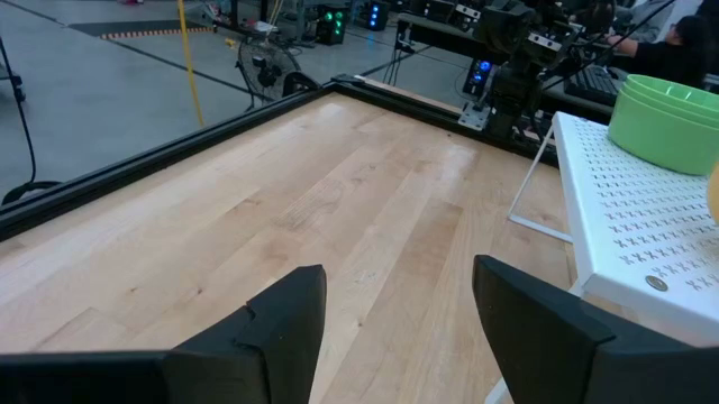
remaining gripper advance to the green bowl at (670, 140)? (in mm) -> About 240 millimeters.
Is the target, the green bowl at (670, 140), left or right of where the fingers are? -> Right.
